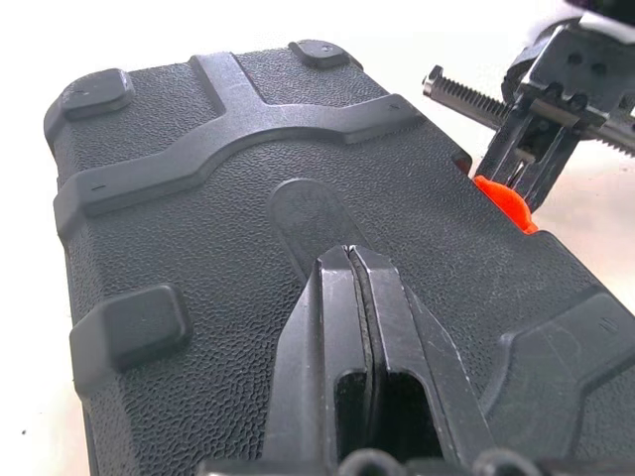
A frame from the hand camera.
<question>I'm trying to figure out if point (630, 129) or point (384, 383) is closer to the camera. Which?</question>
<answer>Point (384, 383).</answer>
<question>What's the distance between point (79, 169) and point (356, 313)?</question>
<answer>12.2 cm.</answer>
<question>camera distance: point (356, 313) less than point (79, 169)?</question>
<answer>Yes.</answer>
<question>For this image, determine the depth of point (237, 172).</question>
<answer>13.8 cm.</answer>
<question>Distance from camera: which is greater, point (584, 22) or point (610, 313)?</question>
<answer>Point (584, 22).</answer>
